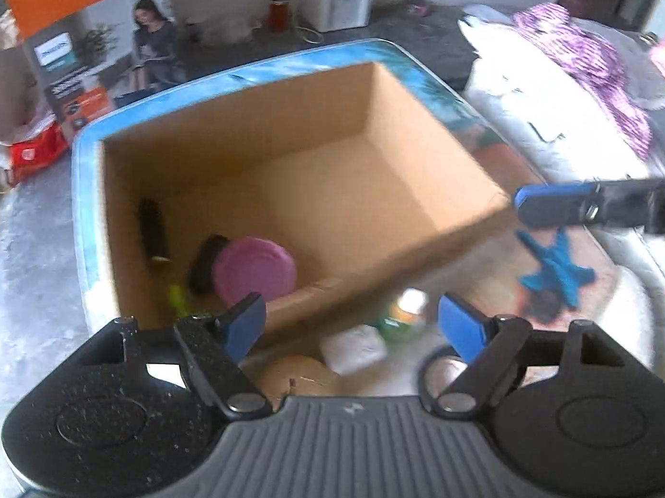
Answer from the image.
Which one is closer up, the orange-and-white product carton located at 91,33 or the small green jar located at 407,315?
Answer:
the small green jar
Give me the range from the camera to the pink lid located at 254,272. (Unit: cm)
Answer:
33.8 cm
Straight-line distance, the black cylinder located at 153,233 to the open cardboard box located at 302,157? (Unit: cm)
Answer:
20.2 cm
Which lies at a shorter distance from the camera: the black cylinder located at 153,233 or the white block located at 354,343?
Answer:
the white block
